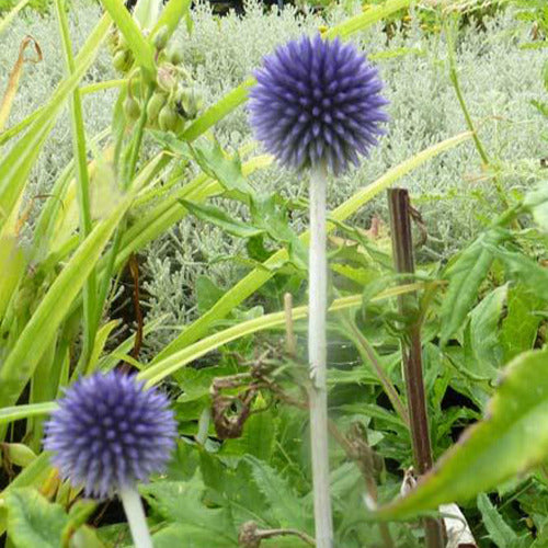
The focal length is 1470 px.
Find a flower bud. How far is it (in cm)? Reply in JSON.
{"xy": [155, 106], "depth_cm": 57.5}
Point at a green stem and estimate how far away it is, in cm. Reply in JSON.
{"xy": [124, 184], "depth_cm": 58.6}
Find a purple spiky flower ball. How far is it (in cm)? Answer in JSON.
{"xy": [317, 104], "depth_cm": 42.0}
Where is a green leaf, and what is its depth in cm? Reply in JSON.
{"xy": [282, 254], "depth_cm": 55.7}
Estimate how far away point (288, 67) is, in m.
0.421
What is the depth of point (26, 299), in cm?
61.3
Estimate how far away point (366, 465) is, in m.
0.377
